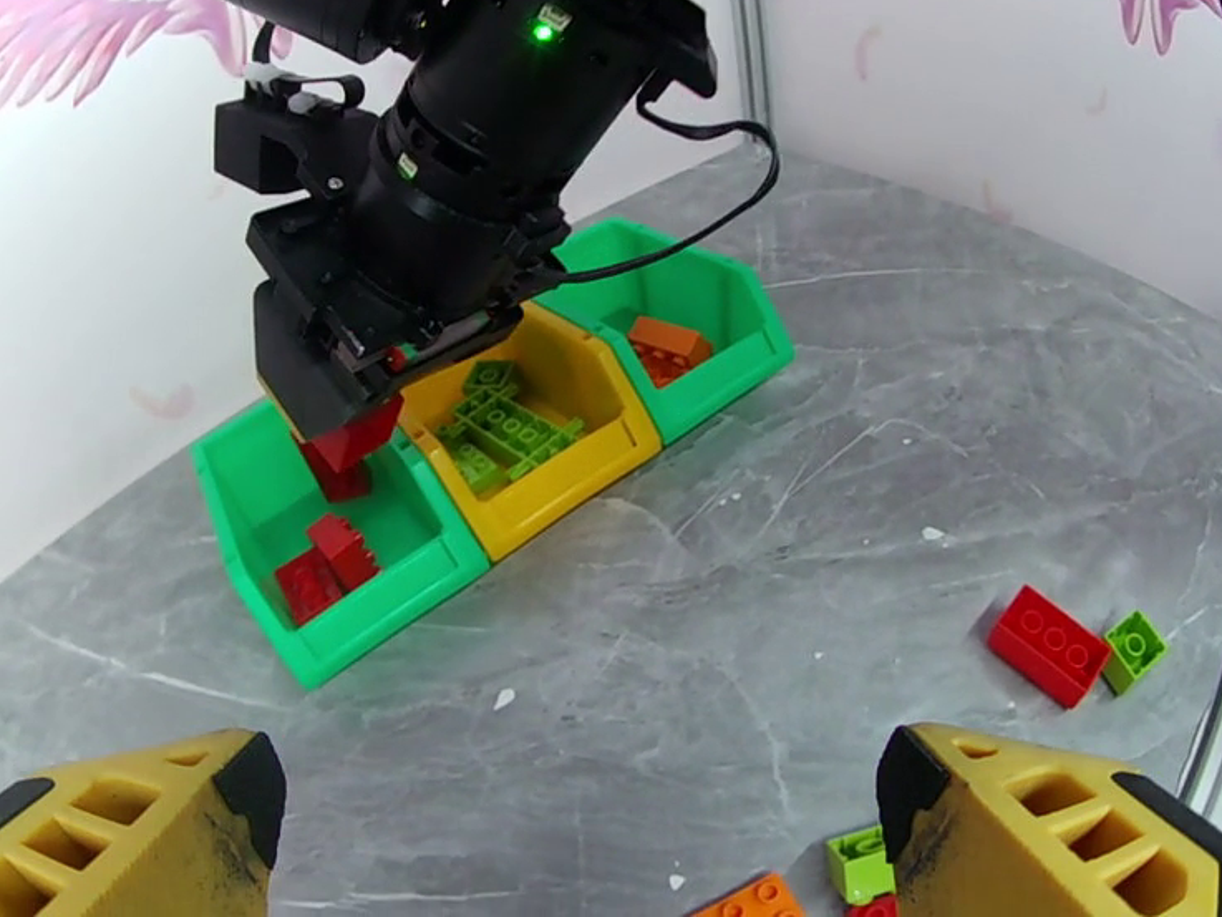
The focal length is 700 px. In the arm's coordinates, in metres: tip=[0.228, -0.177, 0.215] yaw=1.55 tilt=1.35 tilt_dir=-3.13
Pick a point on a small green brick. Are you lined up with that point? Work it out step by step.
Small green brick: pixel (1134, 642)
Going straight down, the gripper lands: below the picture
Error right in the picture ≈ 0.254 m
Error up in the picture ≈ 0.083 m
Picture right, in the arm's axes = (cos(yaw), sin(yaw)) = (cos(1.55), sin(1.55)) = (0.021, 1.000)
Picture up, in the arm's axes = (-sin(yaw), cos(yaw)) = (-1.000, 0.021)
Move = error right * picture right + error up * picture up = 0.254 * (0.021, 1.000) + 0.083 * (-1.000, 0.021) = (-0.078, 0.256) m
New position = tip + move = (0.228, -0.177) + (-0.078, 0.256) = (0.150, 0.079) m
Length of the move = sqrt((-0.078)^2 + 0.256^2) = 0.268 m
Lined up (within 0.02 m)? 0.268 >= 0.02, so no
